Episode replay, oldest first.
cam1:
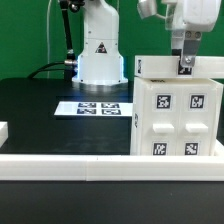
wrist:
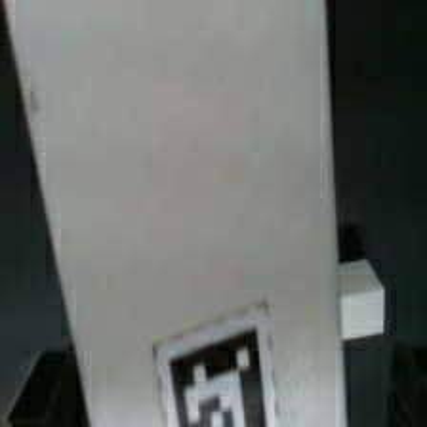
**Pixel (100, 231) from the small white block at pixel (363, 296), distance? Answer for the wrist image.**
20.4 centimeters.

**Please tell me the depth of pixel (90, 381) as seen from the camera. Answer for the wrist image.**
7.0 centimeters.

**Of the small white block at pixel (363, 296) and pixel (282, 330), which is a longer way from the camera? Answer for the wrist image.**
The small white block at pixel (363, 296).

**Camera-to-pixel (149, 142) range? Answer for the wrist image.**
5.5 centimeters.

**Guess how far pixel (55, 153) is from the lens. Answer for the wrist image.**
6.1 centimeters.

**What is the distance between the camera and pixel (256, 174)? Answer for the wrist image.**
6.3 centimeters.

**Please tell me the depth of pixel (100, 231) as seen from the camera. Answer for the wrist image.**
6.4 centimeters.

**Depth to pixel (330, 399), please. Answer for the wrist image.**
7.2 centimeters.

